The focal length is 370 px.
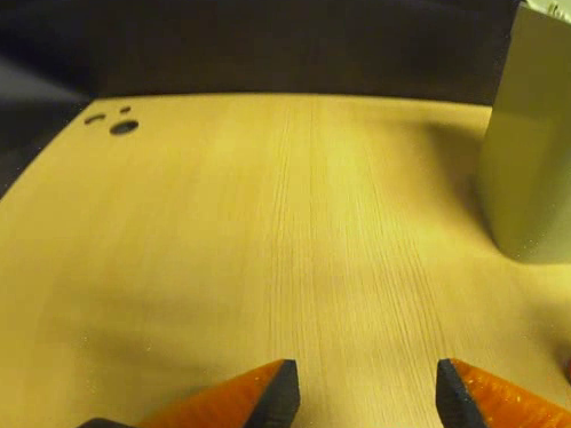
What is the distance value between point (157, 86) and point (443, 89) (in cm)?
53.9

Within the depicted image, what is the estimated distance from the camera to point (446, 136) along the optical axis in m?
0.541

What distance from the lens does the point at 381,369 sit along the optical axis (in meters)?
0.260

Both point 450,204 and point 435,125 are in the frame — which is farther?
point 435,125

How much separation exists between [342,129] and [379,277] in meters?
0.311

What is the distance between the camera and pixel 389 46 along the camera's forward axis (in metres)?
0.530

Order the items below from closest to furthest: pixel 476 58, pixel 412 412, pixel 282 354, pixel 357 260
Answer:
pixel 412 412
pixel 282 354
pixel 357 260
pixel 476 58

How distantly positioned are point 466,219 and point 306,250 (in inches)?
7.65

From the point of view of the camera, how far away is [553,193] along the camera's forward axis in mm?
270

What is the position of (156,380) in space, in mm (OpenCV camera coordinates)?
(-112, 150, 258)

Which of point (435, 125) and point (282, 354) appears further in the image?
point (435, 125)

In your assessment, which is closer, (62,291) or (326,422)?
(326,422)

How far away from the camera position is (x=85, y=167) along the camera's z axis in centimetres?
49.4

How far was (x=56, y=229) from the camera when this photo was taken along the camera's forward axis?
15.46 inches

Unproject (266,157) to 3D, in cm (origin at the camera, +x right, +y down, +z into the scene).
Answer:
(-2.8, -8.7, 49.7)

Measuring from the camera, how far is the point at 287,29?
522 mm

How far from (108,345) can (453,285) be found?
1.077ft

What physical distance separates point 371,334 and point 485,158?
285mm

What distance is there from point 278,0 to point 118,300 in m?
0.506

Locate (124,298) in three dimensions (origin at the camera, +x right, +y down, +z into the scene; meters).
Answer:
(-0.158, 0.090, 0.321)

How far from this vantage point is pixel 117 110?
636 millimetres

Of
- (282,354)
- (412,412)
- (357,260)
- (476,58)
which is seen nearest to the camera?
(412,412)

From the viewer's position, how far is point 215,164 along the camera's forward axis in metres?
0.488
